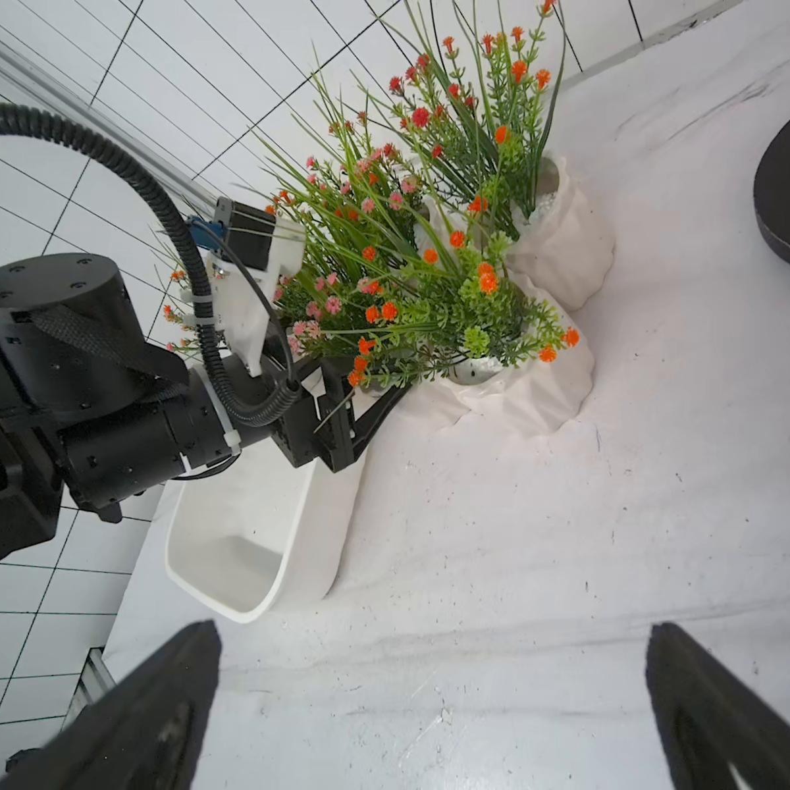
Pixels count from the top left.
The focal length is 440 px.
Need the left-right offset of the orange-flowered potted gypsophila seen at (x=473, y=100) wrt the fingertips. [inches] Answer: 0.9 in to the right.
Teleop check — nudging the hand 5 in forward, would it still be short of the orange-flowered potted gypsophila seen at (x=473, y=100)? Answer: Yep.
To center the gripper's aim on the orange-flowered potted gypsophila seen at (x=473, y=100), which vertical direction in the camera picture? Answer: Up.
